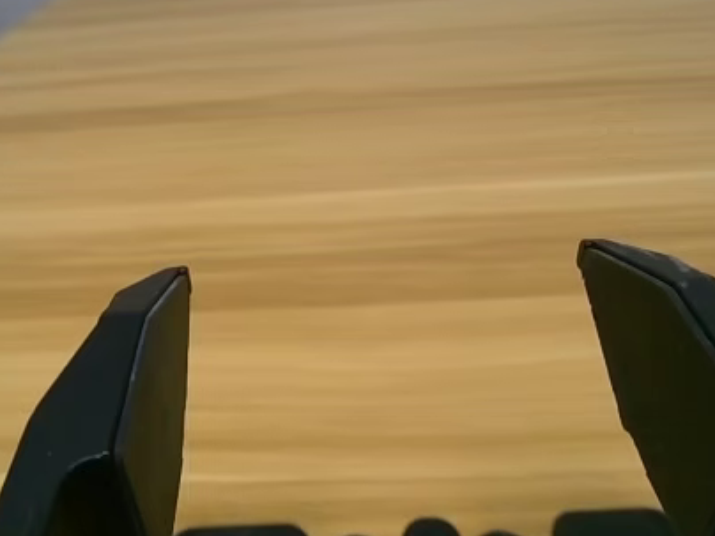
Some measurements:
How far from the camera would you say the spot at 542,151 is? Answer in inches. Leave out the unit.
11.7
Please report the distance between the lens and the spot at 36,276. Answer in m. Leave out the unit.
0.243
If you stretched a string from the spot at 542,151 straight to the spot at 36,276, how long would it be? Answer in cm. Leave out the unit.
20.6
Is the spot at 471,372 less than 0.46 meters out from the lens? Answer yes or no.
yes
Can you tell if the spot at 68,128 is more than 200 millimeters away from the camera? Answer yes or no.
yes
